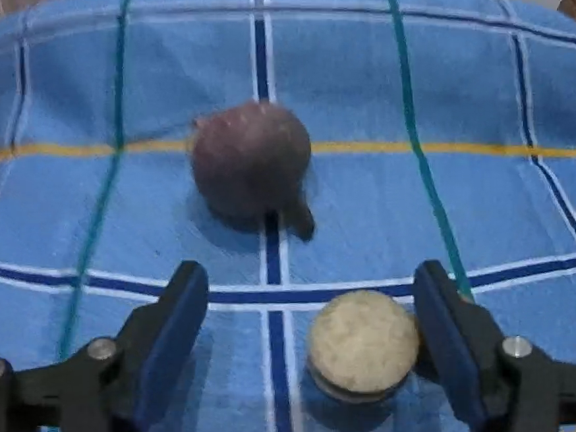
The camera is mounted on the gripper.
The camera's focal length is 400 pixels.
(1) With y growing downward, would a filter keeping objects whose y is greater than the y of the pale round fruit located at column 363, row 348 keep the purple fruit located at column 251, row 169?
Solution: No.
(2) Tapping the purple fruit located at column 251, row 169 on its right side as the camera sees it: will that move the purple fruit located at column 251, row 169 away from the pale round fruit located at column 363, row 348?
Solution: Yes.
(3) Would moving the pale round fruit located at column 363, row 348 leftward in the camera view bring it horizontally closer to the purple fruit located at column 251, row 169?
Solution: Yes.
(4) From which side should air be blown at the cloth located at column 487, row 85 to move it toward the photo's middle, right or left?
Solution: Right.
